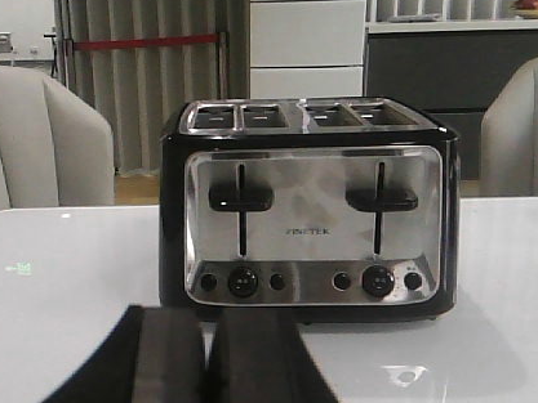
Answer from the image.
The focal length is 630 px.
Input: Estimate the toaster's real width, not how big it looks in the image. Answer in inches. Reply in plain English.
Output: The toaster measures 9.8 inches across.
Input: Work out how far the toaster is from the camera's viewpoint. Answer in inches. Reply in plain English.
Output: The z-distance from the camera to the toaster is 21.1 inches.
